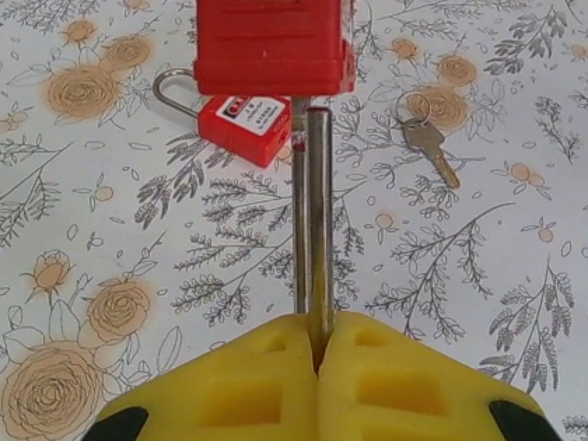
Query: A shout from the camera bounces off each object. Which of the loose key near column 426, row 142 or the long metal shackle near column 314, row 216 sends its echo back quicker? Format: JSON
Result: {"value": "the long metal shackle"}
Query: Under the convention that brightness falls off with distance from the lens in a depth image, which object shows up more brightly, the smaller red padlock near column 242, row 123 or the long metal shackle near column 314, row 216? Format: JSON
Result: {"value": "the long metal shackle"}
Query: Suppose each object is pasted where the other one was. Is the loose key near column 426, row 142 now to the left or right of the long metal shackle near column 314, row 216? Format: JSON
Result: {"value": "left"}
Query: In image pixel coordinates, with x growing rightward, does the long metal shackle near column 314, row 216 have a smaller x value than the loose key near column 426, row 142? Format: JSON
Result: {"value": "yes"}
